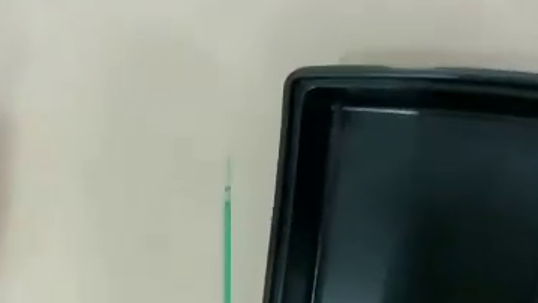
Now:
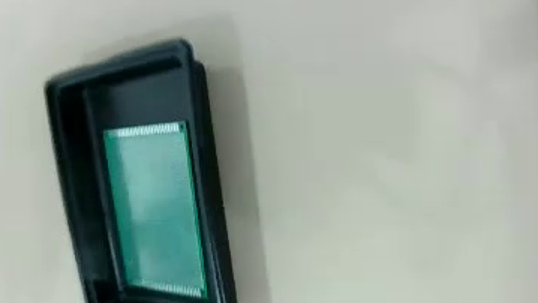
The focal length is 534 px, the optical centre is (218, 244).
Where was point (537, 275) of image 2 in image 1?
out of view
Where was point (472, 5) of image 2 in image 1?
out of view
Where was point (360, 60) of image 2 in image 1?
out of view
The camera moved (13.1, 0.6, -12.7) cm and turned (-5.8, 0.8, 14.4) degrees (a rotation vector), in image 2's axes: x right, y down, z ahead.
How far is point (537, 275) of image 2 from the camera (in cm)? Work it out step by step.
Same point in image 1: out of view, so can't triangulate
Estimated depth ≈ 22.8 cm
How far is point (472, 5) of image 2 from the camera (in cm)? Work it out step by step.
Same point in image 1: out of view, so can't triangulate
Estimated depth ≈ 21.1 cm
